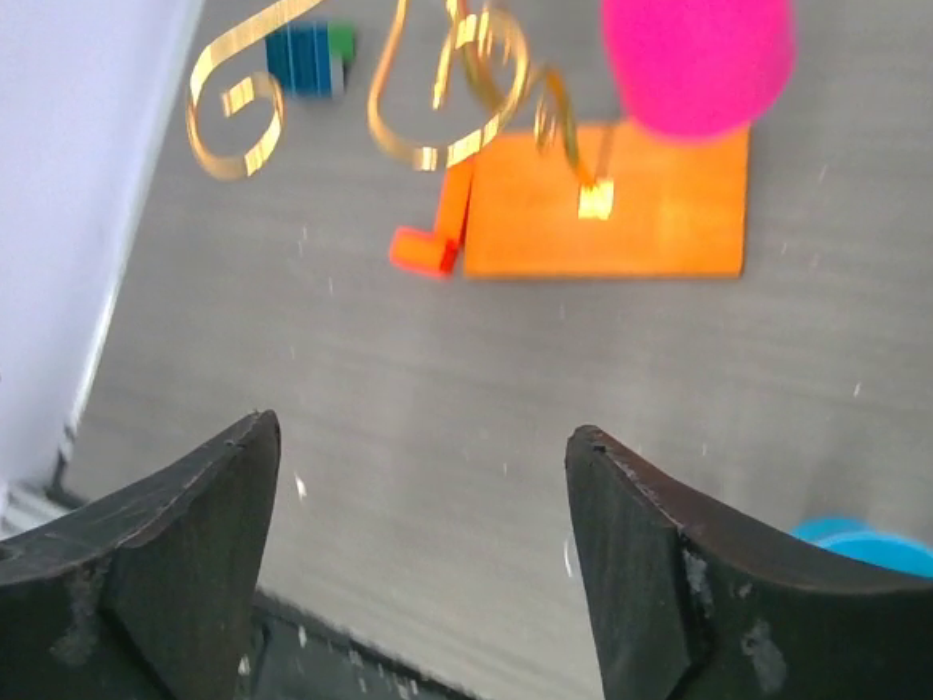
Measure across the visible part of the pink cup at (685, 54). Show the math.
Physical size ~ 8.4 cm
Edges: (609, 54), (793, 54)
Size in the image = 793 - 609 = 184 px
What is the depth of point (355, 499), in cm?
60.4
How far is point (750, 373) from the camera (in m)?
0.479
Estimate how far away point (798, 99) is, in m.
0.493
